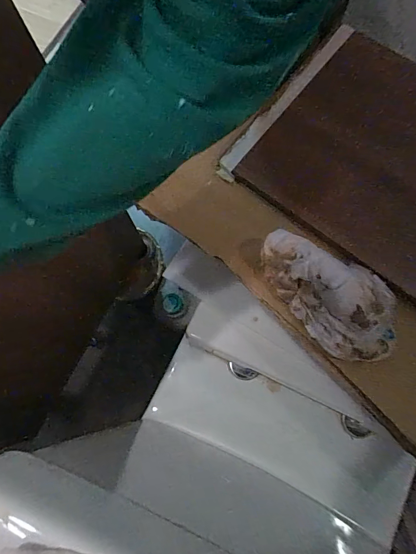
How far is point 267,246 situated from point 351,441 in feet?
1.091

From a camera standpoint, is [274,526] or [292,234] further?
[274,526]

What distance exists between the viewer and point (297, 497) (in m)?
0.523

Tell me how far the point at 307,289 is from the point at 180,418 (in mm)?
282

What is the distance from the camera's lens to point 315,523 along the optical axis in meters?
0.497

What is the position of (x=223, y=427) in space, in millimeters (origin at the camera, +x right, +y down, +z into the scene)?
(23, 224, 564)

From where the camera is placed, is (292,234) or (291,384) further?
(291,384)

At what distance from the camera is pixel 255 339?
55.2 centimetres

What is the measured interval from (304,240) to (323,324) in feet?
0.333

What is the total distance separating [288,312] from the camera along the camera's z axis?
441 mm

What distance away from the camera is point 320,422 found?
1.828 feet

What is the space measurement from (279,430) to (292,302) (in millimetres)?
241

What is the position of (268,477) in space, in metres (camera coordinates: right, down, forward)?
(0.086, 0.285, 0.540)

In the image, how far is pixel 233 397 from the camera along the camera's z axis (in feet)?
1.870

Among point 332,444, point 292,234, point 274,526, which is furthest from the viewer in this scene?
point 332,444

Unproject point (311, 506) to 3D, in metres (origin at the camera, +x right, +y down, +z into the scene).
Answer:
(0.140, 0.310, 0.513)

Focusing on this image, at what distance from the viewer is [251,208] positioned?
46.5 centimetres

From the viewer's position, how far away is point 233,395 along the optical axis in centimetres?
57.1

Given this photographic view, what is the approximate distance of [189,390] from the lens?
0.568m

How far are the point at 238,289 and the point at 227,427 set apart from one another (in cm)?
21.0

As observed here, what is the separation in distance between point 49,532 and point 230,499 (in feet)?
1.371

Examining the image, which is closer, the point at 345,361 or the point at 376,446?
the point at 345,361

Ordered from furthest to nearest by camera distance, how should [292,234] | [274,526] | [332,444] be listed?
1. [332,444]
2. [274,526]
3. [292,234]
